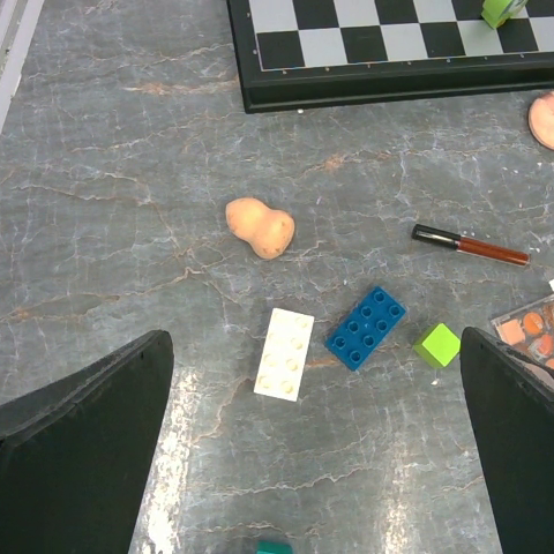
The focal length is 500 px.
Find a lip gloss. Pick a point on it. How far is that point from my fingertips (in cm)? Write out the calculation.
Where the fingertips would meet: at (314, 340), depth ≈ 14.9 cm
Lip gloss: at (426, 233), depth ≈ 41.2 cm
Ahead = object depth - fingertip depth = 41.2 - 14.9 = 26.3 cm
Right of the fingertips ≈ 8.9 cm
Down from the fingertips ≈ -5.5 cm
Straight-line distance = √(ahead² + right² + down²) = √(26.3² + 8.9² + (-5.5)²) = 28.3 cm
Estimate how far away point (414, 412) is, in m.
0.387
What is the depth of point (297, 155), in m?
0.423
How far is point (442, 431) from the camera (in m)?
0.387
